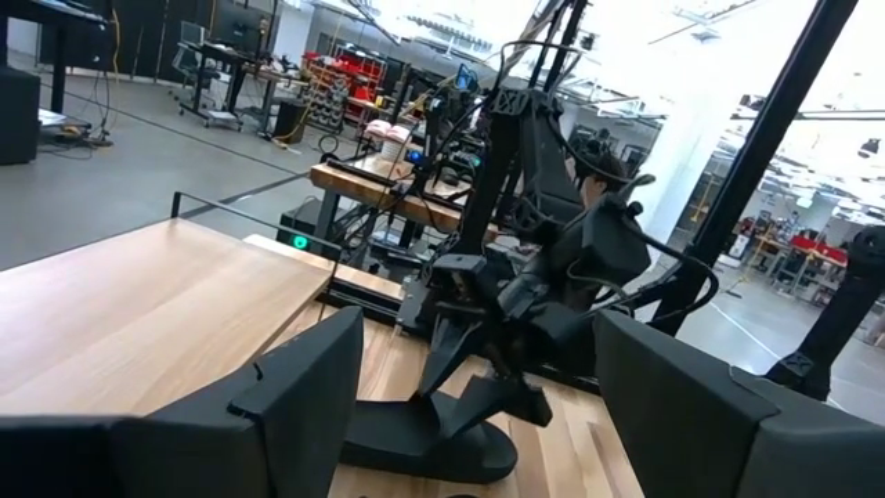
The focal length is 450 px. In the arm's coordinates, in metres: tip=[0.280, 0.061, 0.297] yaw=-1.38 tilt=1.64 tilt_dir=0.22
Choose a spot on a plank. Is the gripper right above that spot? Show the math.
Plank: pixel (145, 311)
Spot straight below the gripper: below the picture
Offset right in the picture ≈ -0.202 m
Offset up in the picture ≈ 0.214 m
Picture right, in the arm's axes = (cos(yaw), sin(yaw)) = (cos(-1.38), sin(-1.38)) = (0.190, -0.982)
Picture up, in the arm's axes = (-sin(yaw), cos(yaw)) = (0.982, 0.190)
Move = offset right × picture right + offset up × picture up = -0.202 × (0.190, -0.982) + 0.214 × (0.982, 0.190) = (0.172, 0.239) m
Target = tip + move = (0.280, 0.061) + (0.172, 0.239) = (0.452, 0.300) m
Distance to move = √(0.172² + 0.239²) = 0.294 m
Lined up (within 0.02 m)? 0.294 ≥ 0.02, so no
